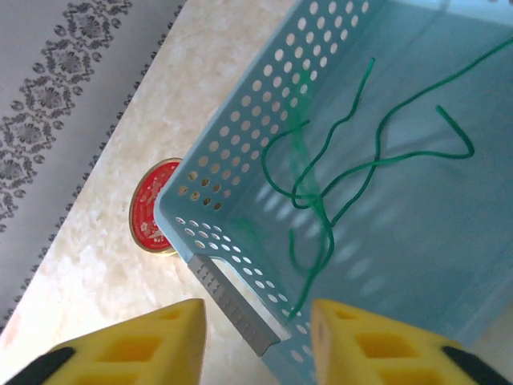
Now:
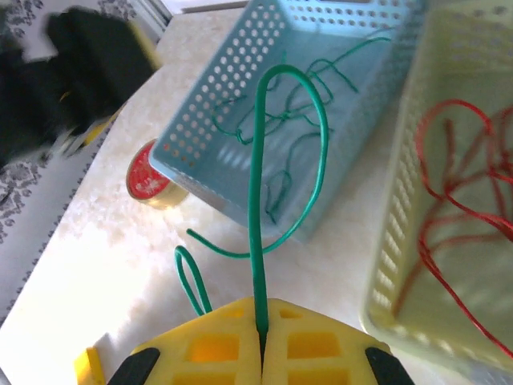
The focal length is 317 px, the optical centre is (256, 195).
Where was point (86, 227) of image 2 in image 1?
[84, 250]
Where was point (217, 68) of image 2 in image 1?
[268, 67]
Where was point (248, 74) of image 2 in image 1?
[312, 74]
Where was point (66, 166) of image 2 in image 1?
[67, 160]
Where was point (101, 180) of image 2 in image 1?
[105, 190]
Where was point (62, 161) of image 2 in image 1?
[62, 155]
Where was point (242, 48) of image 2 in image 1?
[310, 33]
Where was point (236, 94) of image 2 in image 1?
[292, 103]
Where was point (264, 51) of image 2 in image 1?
[342, 36]
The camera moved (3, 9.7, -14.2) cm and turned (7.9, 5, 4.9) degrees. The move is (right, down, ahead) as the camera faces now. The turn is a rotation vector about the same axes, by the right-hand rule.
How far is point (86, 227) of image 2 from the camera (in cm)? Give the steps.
Match in image 1: (84, 250)
Lens distortion: small
With the camera's turn undone = (84, 250) rotated by (-7.9, -5, -4.9) degrees = (46, 318)
Parallax in y = 318 - 227 = 91 px
Pixels from centre = 318 - 195 = 123 px
Depth = (focal length * move down - pixels from centre * move ahead) / parallax = (317 * 9.7 - 123 * (-14.2)) / 91 = (3074.9 - (-1746.6)) / 91 = 4821.5 / 91 = 53.0 cm
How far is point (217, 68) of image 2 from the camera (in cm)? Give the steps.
Match in image 1: (268, 67)
Lens distortion: small
With the camera's turn undone = (268, 67) rotated by (-7.9, -5, -4.9) degrees = (232, 116)
Parallax in y = 116 - 68 = 48 px
Pixels from centre = 116 - 195 = -79 px
Depth = (focal length * move down - pixels from centre * move ahead) / parallax = (317 * 9.7 - (-79) * (-14.2)) / 48 = (3074.9 - 1121.8) / 48 = 1953.1 / 48 = 40.7 cm
